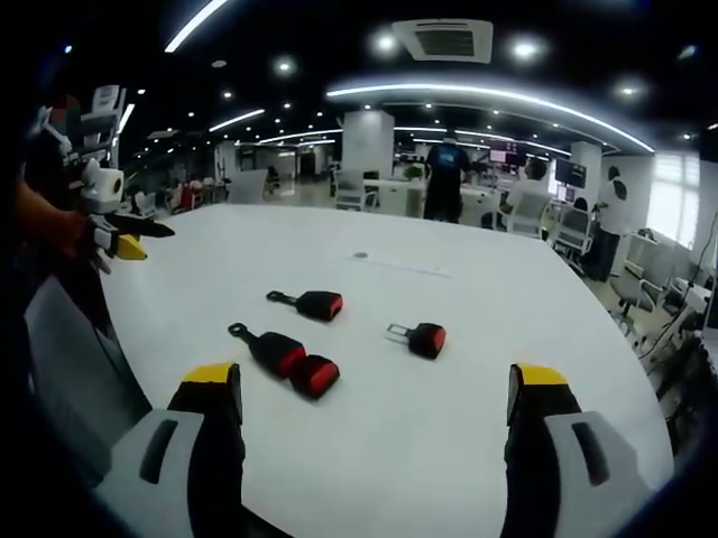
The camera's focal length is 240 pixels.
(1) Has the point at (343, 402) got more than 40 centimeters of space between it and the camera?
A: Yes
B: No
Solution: B
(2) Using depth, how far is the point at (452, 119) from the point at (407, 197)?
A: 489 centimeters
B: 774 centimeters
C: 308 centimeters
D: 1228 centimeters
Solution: C
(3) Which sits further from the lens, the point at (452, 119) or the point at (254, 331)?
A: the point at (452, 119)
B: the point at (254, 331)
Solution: A
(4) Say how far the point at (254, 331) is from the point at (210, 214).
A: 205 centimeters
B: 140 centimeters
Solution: B
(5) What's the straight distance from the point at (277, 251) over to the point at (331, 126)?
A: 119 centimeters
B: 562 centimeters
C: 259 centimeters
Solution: B
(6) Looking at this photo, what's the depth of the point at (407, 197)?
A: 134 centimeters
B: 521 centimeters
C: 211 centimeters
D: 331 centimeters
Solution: D
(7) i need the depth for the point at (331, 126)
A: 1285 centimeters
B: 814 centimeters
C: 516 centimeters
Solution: C
